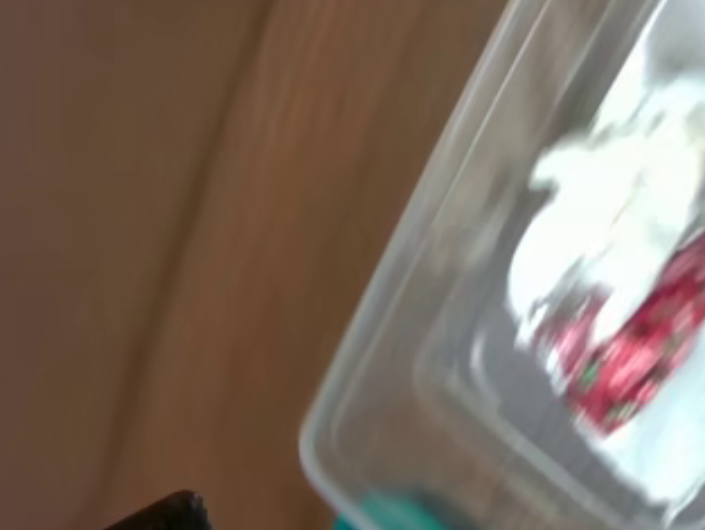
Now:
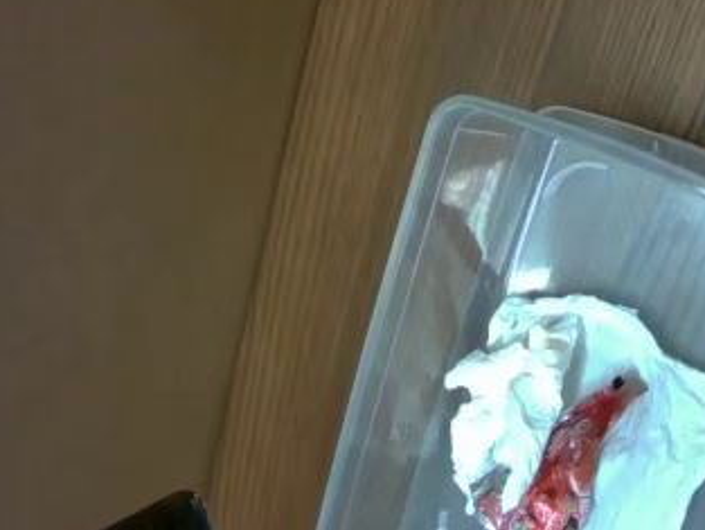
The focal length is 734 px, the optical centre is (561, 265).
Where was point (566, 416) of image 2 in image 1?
[693, 236]
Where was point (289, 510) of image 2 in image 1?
[275, 311]
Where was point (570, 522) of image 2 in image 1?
[658, 367]
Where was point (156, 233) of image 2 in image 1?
out of view
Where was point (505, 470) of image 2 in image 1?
[593, 293]
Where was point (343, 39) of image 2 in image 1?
out of view
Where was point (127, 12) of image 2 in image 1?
out of view
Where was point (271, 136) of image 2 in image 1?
out of view
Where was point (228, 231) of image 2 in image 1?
out of view
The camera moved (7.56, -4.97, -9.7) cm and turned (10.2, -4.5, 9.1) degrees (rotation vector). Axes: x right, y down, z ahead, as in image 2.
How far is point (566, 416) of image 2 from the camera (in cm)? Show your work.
Match in image 1: (693, 236)
Lens distortion: small
With the camera's turn undone = (693, 236) rotated by (-10.2, 4.5, -9.1) degrees = (759, 342)
Parallax in x = 759 - 566 = 193 px
Pixels from centre = 759 - 561 = 198 px
Depth = (focal length * move right - pixels from centre * move ahead) / parallax = (734 * 7.56 - 198 * (-9.7)) / 193 = (5549.04 - (-1920.6)) / 193 = 7469.64 / 193 = 38.7 cm
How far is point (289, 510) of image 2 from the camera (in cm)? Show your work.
Match in image 1: (275, 311)
Lens distortion: small
With the camera's turn undone = (275, 311) rotated by (-10.2, 4.5, -9.1) degrees = (353, 483)
Parallax in x = 353 - 289 = 64 px
Pixels from centre = 353 - 561 = -208 px
Depth = (focal length * move right - pixels from centre * move ahead) / parallax = (734 * 7.56 - (-208) * (-9.7)) / 64 = (5549.04 - 2017.6) / 64 = 3531.44 / 64 = 55.2 cm
